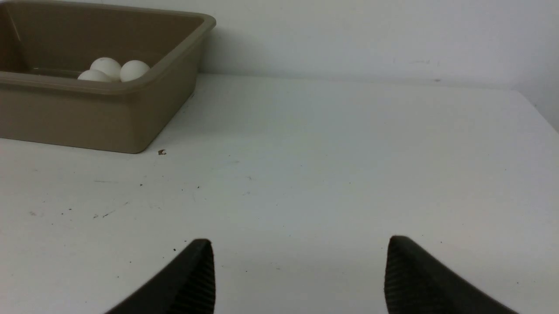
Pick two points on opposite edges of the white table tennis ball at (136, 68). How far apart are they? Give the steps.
True size: about 3.5 cm
Edge pixels: (120, 74), (147, 65)
Size in pixels = sqrt((147 - 120)^2 + (74 - 65)^2) = 28 px
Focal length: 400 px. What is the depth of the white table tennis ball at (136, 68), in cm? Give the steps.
Depth = focal length * true size / size in pixels = 400 * 3.5 / 28 = 50.0 cm
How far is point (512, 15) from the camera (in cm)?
52.2
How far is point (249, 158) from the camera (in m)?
0.42
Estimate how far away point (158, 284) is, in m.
0.09
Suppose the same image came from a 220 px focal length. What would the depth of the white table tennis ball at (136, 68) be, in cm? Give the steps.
Depth = focal length * true size / size in pixels = 220 * 3.5 / 28 = 27.5 cm
